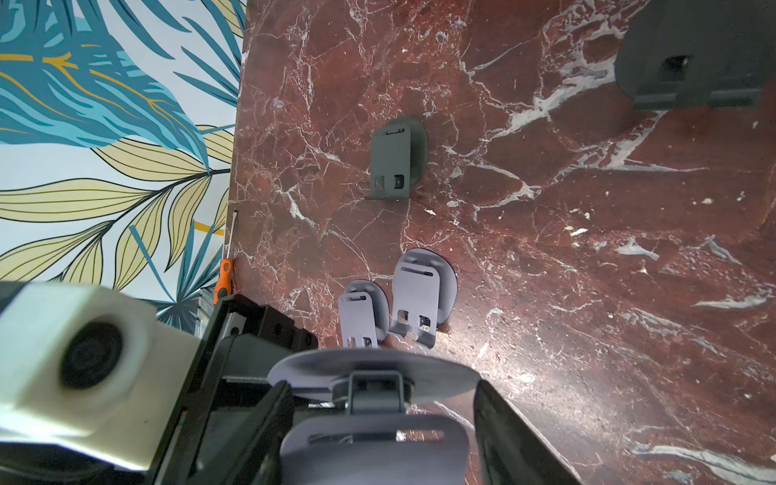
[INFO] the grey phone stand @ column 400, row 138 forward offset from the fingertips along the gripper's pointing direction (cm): 27
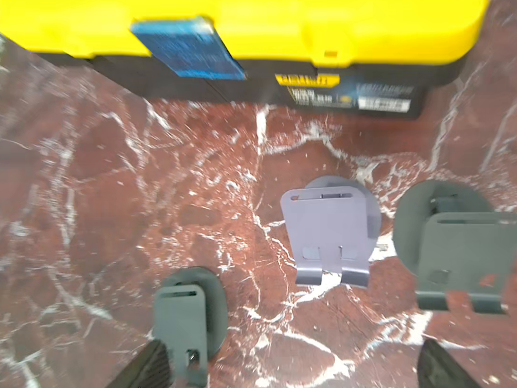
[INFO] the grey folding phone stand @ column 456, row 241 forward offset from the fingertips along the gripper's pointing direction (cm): 11
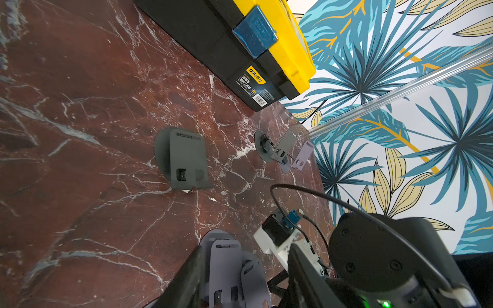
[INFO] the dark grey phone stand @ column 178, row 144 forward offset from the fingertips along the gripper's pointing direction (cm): 16
